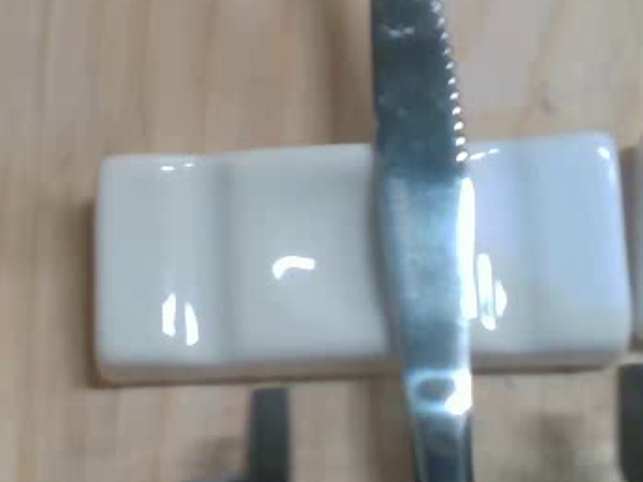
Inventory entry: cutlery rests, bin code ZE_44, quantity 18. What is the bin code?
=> The bin code is ZE_44.
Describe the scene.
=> A shiny metal knife with a serrated edge lies across a glossy white rectangular object with shallow ridges. They are on a light wooden surface, and dark, blurry shapes show at the bottom and right edges.
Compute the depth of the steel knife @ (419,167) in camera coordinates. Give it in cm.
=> Around 22.0cm
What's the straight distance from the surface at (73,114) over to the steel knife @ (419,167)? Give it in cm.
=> Around 8.1cm
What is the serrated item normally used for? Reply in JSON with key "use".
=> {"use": "cutting food"}
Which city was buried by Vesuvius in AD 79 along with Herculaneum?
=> Pompeii was buried by the eruption of Vesuvius in AD 79.
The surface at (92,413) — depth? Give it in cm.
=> Around 22.6cm
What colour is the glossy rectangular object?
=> White
